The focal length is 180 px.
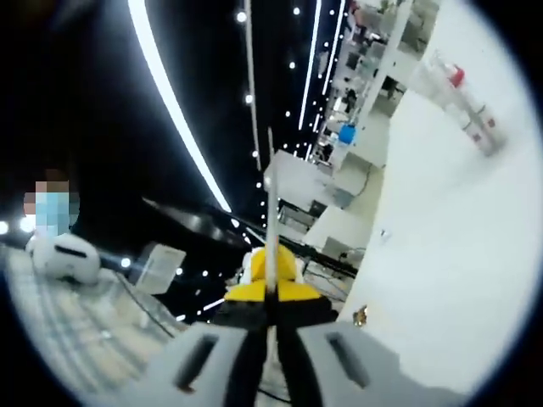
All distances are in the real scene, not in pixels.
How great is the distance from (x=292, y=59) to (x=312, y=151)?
3074 millimetres

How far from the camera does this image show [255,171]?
4.81 m

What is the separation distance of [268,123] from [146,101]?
3.08 meters

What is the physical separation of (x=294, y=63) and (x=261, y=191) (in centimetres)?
390.9

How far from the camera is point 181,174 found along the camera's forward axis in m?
2.62

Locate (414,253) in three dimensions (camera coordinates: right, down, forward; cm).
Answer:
(30.1, 10.7, 27.3)

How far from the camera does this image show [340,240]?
1905 millimetres

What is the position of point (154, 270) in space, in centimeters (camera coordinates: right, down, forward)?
(-183.2, 108.0, 219.7)

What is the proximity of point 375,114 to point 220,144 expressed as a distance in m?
2.72

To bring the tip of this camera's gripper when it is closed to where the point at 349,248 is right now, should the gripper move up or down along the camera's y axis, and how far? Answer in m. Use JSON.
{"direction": "down", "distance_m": 0.480}

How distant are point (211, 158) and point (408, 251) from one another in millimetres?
3255

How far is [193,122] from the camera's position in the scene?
229.1cm

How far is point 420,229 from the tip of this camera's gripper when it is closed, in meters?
0.35

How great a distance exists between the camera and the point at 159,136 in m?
1.92

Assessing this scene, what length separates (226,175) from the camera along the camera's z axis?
379.5cm

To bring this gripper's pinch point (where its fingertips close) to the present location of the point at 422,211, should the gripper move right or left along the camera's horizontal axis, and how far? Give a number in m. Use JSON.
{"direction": "right", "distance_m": 0.337}

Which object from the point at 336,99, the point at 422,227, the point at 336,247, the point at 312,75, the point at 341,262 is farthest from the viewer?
the point at 336,99

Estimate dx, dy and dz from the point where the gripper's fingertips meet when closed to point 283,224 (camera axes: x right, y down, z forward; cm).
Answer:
(37.7, 65.2, 553.4)

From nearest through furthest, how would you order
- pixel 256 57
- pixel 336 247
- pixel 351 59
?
pixel 336 247, pixel 256 57, pixel 351 59

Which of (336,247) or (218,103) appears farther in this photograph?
(218,103)

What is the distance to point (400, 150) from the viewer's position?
55.9cm

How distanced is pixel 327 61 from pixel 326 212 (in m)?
5.23

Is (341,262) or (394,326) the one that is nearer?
(394,326)

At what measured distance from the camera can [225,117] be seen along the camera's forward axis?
9.243ft

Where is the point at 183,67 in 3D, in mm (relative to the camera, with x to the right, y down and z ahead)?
(-1127, -1729, 1574)

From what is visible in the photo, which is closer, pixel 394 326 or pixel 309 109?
pixel 394 326

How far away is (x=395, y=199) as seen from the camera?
0.47 metres
